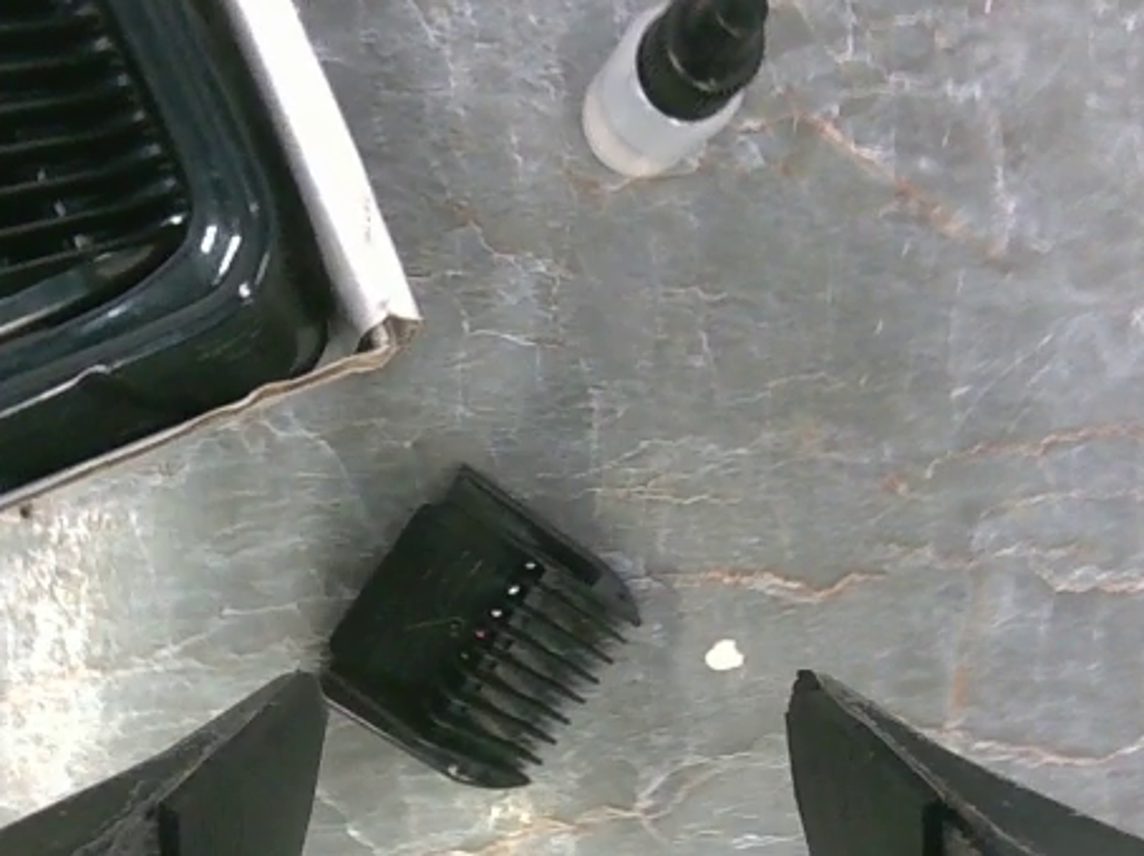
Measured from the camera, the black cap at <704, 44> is 13.3 cm away.
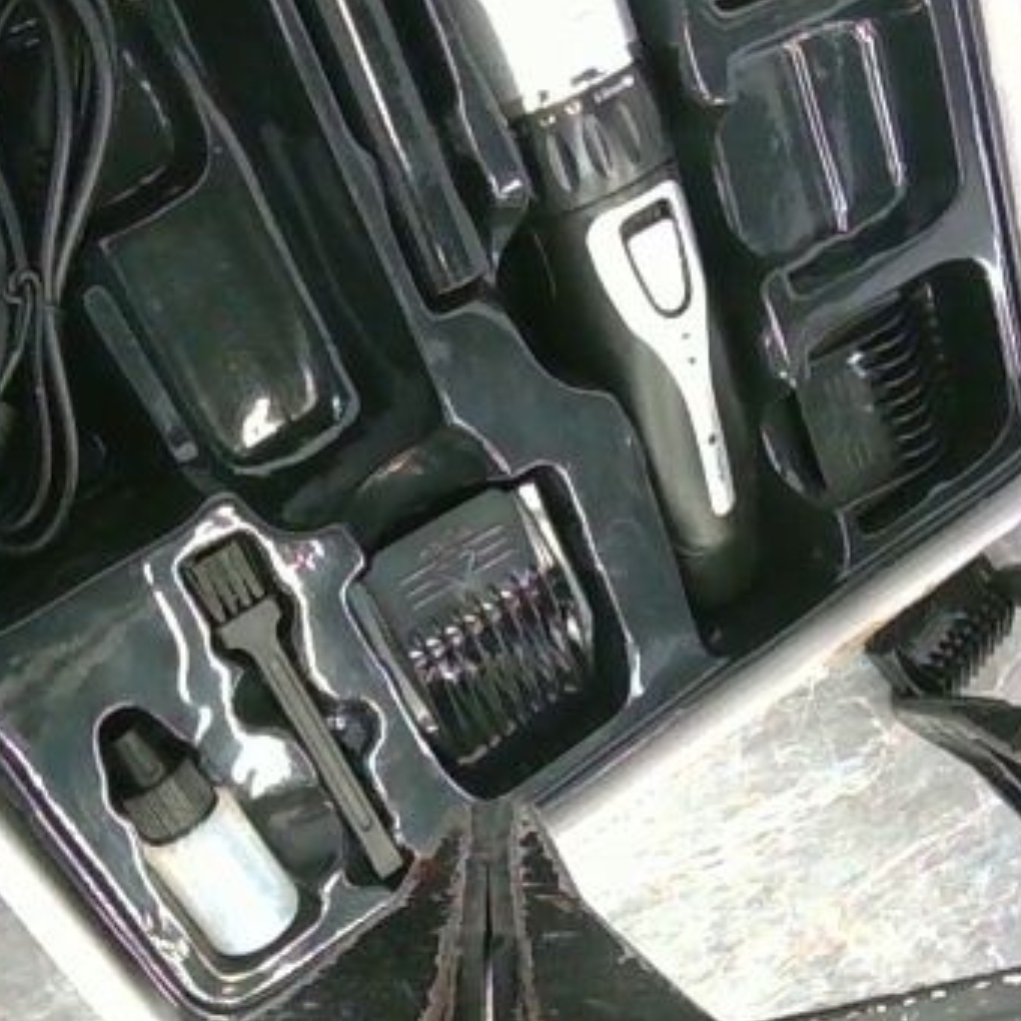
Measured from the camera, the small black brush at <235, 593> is 21.9 cm away.
